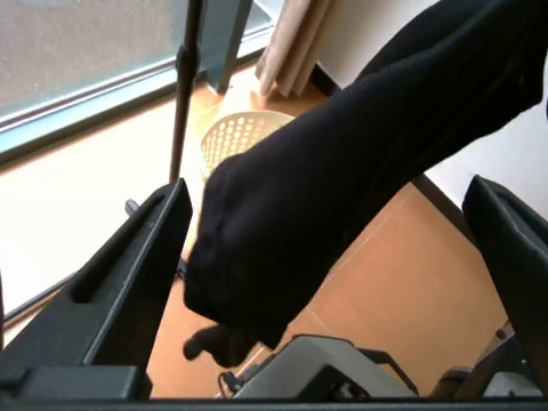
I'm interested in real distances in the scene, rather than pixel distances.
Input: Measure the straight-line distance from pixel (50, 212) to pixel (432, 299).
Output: approx. 135.3 cm
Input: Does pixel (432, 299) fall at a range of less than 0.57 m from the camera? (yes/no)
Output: no
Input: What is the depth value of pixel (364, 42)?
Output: approx. 152.4 cm
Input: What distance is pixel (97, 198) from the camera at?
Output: approx. 122.2 cm
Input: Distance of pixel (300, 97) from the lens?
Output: approx. 174.0 cm
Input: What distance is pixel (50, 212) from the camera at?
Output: approx. 115.8 cm
